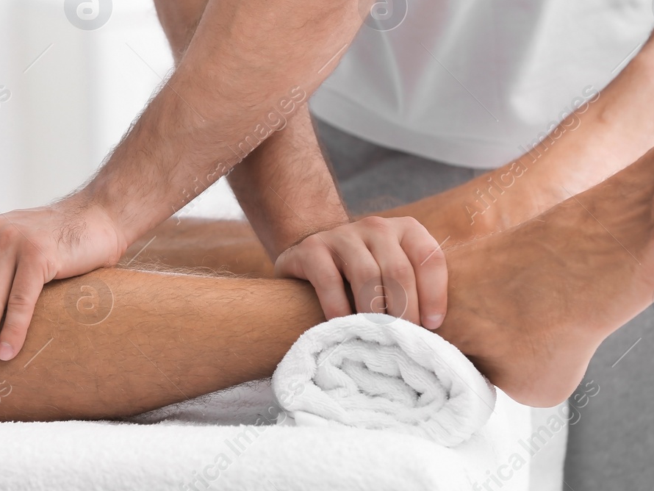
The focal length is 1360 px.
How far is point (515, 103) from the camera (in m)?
1.212
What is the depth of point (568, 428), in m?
1.243
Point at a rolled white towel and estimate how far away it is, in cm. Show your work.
Pixel: (383, 381)
Opposite edges: (280, 364), (496, 399)
Apparent size = sqrt((496 - 280)**2 + (399 - 364)**2) = 219 px
Real size ~ 14.0 cm
Depth = focal length * real size / apparent size = 1360 * 14.0 / 219 = 86.9 cm
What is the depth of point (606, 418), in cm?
121.9
